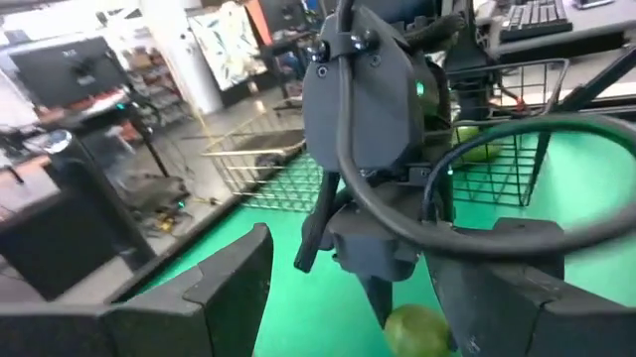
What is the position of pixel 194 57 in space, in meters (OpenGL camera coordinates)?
(-2.261, 2.242, -5.714)

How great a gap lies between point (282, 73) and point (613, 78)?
461.7 centimetres

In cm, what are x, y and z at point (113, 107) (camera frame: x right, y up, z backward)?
(-185.6, 67.1, -285.9)

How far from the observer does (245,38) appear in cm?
616.8

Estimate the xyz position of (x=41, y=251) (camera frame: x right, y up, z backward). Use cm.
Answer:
(-192.0, -47.5, -218.5)

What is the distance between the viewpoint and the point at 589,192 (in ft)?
1.221

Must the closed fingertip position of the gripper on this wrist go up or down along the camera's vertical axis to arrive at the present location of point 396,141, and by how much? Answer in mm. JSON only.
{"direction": "up", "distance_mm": 38}

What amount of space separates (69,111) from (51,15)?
2.558 m

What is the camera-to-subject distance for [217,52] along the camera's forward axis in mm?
5948

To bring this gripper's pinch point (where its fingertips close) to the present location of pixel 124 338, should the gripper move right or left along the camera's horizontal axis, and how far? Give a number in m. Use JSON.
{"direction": "left", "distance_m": 0.033}

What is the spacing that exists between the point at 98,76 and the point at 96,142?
820mm

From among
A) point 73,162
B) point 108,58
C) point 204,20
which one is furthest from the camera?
point 204,20

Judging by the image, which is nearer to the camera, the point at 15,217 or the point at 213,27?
the point at 15,217

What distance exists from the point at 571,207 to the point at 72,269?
2.935 metres

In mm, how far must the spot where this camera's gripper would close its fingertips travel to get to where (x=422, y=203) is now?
84

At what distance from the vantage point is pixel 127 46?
4919mm

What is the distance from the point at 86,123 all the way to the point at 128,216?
168.2cm

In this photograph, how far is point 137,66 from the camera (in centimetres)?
502.0

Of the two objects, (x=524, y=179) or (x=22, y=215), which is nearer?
(x=524, y=179)

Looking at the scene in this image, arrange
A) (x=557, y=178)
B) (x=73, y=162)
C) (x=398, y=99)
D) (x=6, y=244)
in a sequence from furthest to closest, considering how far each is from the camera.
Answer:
(x=6, y=244), (x=73, y=162), (x=557, y=178), (x=398, y=99)

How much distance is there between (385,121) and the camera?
0.152m

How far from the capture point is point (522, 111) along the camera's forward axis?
0.576 m

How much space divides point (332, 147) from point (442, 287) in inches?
3.57

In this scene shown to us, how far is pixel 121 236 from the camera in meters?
1.690

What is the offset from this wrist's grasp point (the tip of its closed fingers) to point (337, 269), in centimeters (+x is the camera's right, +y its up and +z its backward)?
(1.0, -8.7, -28.1)

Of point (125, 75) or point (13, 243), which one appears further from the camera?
point (125, 75)

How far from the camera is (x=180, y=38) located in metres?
5.506
